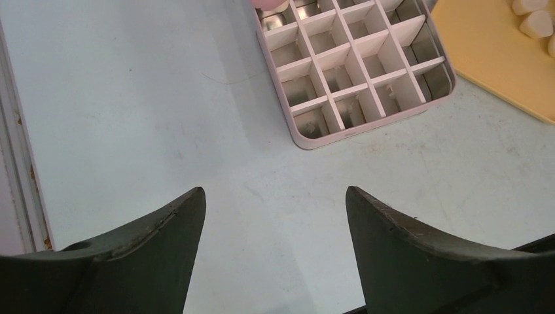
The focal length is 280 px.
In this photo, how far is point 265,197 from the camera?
1.111ft

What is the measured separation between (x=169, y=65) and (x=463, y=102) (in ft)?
1.237

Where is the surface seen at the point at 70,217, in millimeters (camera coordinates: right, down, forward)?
(-252, 72, 336)

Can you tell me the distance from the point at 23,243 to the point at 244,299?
27.6 cm

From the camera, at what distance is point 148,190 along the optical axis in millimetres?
340

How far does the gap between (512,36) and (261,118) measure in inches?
13.43

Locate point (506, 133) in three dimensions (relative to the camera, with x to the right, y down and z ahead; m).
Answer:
(0.282, -0.030, 0.347)

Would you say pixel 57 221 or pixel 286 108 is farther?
pixel 57 221

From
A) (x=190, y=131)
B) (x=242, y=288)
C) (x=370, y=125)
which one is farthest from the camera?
(x=190, y=131)

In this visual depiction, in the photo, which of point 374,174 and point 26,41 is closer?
point 374,174

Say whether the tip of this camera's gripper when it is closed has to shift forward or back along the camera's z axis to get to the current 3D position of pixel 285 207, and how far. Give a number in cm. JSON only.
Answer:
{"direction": "forward", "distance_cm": 18.8}

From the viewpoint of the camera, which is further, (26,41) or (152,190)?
(26,41)

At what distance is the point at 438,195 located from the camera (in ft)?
1.109

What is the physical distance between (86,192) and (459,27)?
1.692 feet

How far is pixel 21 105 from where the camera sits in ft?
1.163

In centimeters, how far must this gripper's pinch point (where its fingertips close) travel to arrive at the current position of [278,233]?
19.7

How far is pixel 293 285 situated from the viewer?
326 millimetres

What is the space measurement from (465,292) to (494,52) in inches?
16.42

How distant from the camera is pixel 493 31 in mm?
361

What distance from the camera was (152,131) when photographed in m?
0.349

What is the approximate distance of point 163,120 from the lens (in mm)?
351

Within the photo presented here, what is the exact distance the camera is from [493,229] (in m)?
0.333

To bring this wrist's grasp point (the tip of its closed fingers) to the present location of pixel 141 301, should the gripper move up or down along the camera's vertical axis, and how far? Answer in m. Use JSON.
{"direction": "down", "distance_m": 0.023}

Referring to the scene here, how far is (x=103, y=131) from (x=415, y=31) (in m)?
0.397

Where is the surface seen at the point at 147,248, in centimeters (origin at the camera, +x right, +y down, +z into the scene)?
(-3.9, 2.7, 8.2)

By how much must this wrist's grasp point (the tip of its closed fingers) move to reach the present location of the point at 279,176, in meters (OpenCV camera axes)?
(0.002, 0.006, 0.192)

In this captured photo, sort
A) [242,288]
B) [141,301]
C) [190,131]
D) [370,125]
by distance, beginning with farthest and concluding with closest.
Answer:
[190,131], [242,288], [370,125], [141,301]
